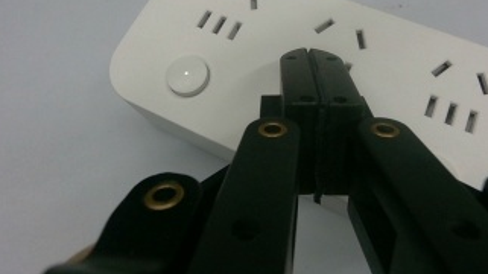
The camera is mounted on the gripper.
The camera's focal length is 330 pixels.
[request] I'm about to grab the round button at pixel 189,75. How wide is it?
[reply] 1.5 centimetres.
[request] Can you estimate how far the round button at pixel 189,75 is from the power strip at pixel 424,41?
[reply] 8.5 centimetres.
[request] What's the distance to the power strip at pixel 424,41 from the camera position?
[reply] 11.9 centimetres.
